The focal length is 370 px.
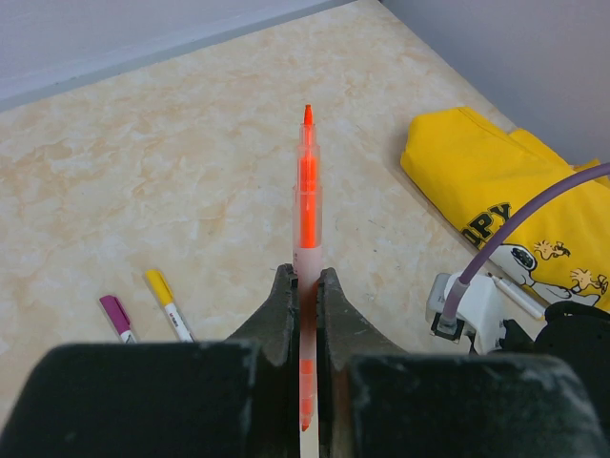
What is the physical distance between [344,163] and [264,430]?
0.491 meters

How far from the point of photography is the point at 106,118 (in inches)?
18.17

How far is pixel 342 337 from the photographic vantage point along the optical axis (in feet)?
0.268

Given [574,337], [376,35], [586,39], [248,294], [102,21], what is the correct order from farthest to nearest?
[376,35] > [586,39] > [102,21] > [248,294] > [574,337]

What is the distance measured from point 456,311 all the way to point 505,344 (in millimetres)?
63

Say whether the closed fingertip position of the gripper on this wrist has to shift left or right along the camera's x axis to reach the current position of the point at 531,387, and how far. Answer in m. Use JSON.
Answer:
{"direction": "right", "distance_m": 0.018}

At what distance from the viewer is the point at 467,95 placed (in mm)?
660

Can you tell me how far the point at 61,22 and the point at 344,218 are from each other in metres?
0.416

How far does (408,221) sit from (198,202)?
27.2 centimetres

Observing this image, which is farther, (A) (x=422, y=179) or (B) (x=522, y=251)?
(A) (x=422, y=179)

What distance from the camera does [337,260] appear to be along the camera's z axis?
0.450 meters

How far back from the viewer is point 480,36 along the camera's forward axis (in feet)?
2.178

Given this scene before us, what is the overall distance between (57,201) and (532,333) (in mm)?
582

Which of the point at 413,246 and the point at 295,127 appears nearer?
the point at 413,246

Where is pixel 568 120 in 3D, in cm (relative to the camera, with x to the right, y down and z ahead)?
(44.1, -18.6, 62.7)

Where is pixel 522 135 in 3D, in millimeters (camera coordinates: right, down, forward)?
(346, -152, 600)

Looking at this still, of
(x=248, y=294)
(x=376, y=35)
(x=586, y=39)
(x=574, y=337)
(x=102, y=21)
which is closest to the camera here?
(x=574, y=337)

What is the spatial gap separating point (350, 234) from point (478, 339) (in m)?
0.214

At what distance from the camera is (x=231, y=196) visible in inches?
17.88

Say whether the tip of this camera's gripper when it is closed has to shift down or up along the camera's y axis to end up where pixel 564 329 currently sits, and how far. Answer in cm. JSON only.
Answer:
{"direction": "down", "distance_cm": 4.1}

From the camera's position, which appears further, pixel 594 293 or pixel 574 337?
pixel 594 293

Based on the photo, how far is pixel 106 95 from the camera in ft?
1.566

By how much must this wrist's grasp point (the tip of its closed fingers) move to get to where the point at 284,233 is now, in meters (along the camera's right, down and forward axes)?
(-0.032, -0.015, 0.300)

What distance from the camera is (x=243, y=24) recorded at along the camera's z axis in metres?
0.611

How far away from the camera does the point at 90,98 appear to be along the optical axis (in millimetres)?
470

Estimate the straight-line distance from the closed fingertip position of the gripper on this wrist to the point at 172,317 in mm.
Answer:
266

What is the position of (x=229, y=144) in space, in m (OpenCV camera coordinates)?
(-0.106, -0.112, 0.489)
